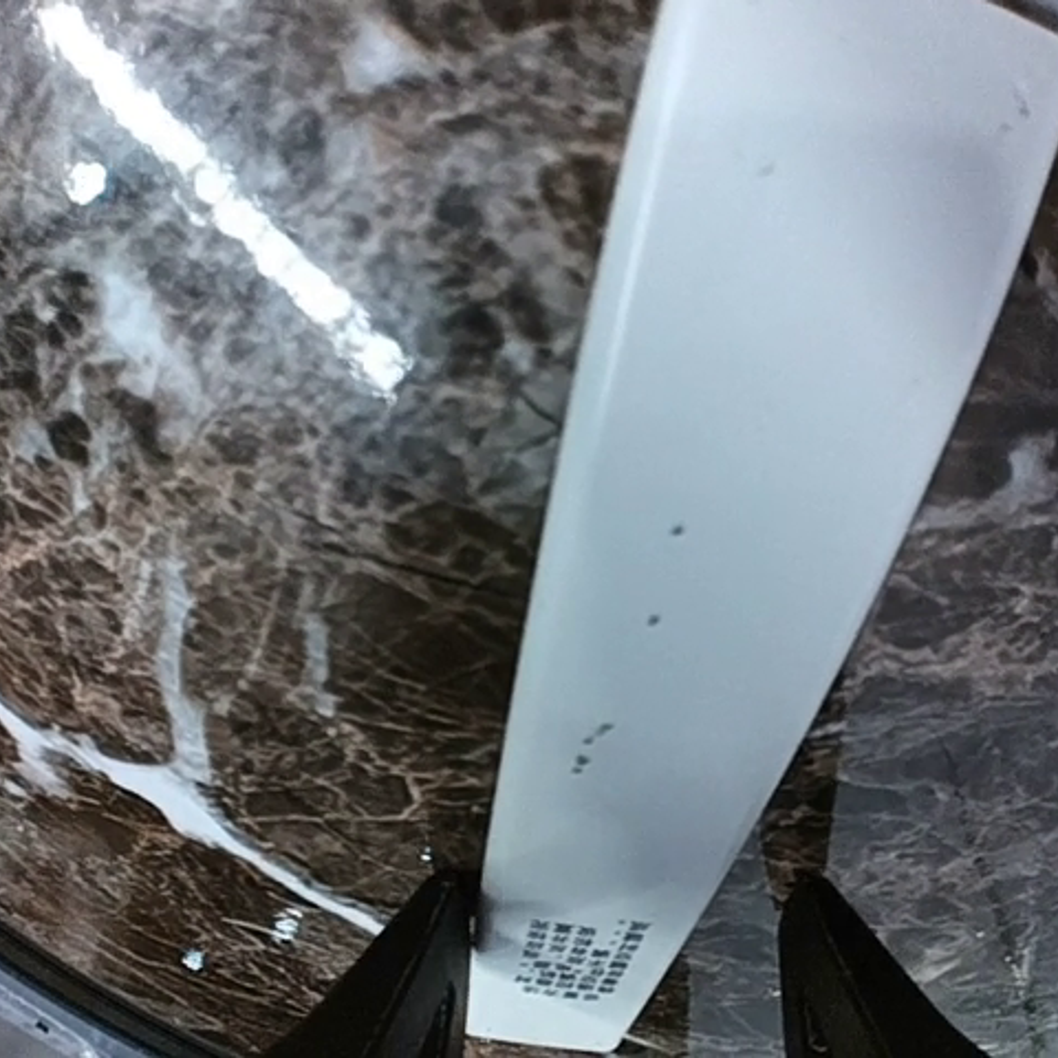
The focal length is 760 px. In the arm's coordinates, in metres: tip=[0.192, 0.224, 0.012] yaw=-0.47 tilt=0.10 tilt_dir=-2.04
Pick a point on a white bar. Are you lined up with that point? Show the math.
White bar: at (838, 159)
Spot straight below the gripper: (628, 914)
Offset right in the image ≈ 0.014 m
Offset up in the image ≈ 0.091 m
Image right, in the arm's axes = (cos(yaw), sin(yaw)) = (cos(-0.47), sin(-0.47)) = (0.892, -0.453)
Image up, in the arm's axes = (-sin(yaw), cos(yaw)) = (0.453, 0.892)
Move = offset right · image right + offset up · image up = 0.014 · (0.892, -0.453) + 0.091 · (0.453, 0.892) = (0.054, 0.075) m
Target = tip + move = (0.192, 0.224) + (0.054, 0.075) = (0.246, 0.299) m
Length of the move = √(0.054² + 0.075²) = 0.092 m
Lined up (within 0.02 m)? 0.092 ≥ 0.02, so no
